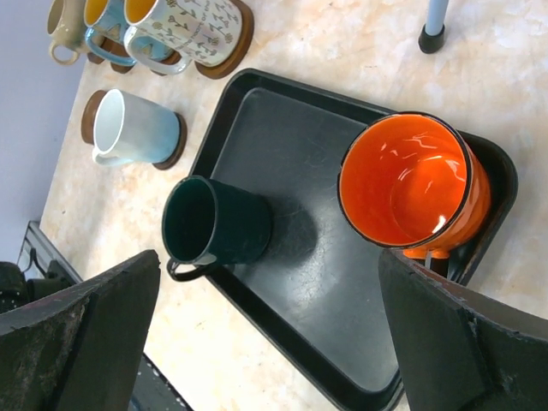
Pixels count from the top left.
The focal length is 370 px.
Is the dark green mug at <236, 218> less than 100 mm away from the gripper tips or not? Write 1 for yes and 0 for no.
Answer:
0
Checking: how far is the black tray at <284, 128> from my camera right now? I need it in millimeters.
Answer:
418
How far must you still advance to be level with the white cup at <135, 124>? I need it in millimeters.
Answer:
313
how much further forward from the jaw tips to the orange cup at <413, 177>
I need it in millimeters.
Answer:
137
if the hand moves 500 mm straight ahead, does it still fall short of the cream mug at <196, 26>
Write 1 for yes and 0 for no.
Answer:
0
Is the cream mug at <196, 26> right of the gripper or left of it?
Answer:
left
